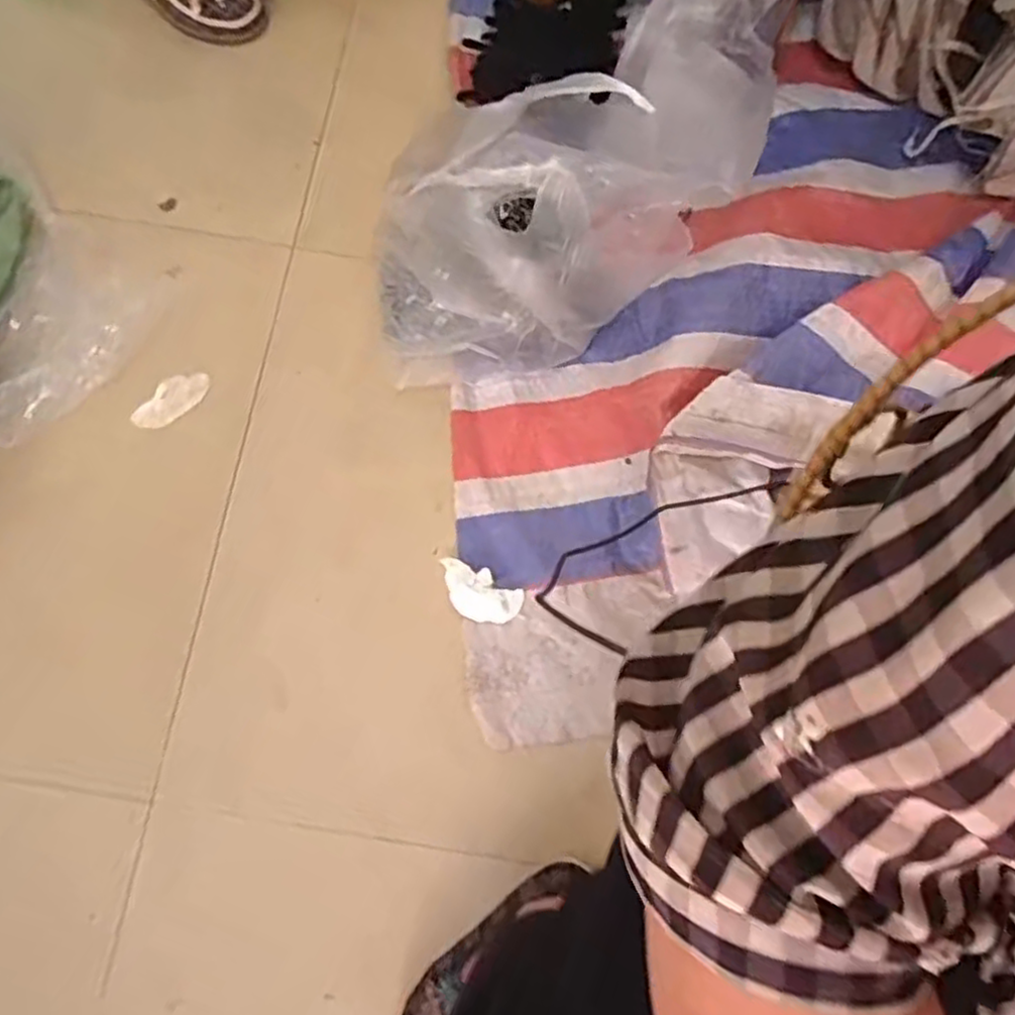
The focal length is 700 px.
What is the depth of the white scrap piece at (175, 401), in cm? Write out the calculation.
Opposite edges: (133, 425), (207, 374)
True size ≈ 9.7 cm
Size in the image = √((207 − 133)² + (425 − 374)²) = 90 px
Depth = focal length × true size ÷ size in the image = 700 × 9.7 ÷ 90 = 75.4 cm
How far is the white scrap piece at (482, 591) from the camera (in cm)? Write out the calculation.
Opposite edges: (443, 577), (523, 604)
True size ≈ 8.7 cm
Size in the image = √((523 − 443)² + (604 − 577)²) = 84 px
Depth = focal length × true size ÷ size in the image = 700 × 8.7 ÷ 84 = 72.5 cm
